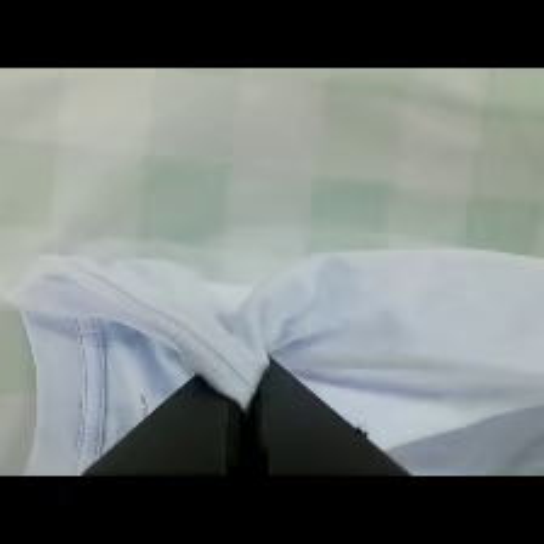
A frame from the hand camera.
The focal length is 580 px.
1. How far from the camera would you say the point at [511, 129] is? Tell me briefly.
Somewhere near 27.1 centimeters.
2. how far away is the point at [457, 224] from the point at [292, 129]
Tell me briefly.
I get 8.9 centimeters.
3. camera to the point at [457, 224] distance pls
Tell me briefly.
Close to 27.4 centimeters.
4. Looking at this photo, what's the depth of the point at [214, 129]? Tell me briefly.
Estimated at 26.1 centimeters.
